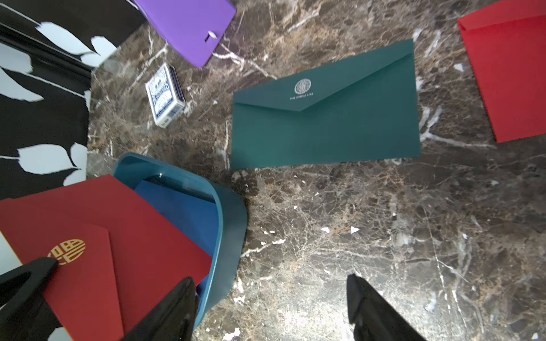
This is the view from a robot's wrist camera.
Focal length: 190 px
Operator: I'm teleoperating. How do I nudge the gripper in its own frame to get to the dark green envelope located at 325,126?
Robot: Right 2.4 in, up 1.4 in, forward 6.2 in.
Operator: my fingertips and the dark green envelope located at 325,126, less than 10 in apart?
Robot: Yep.
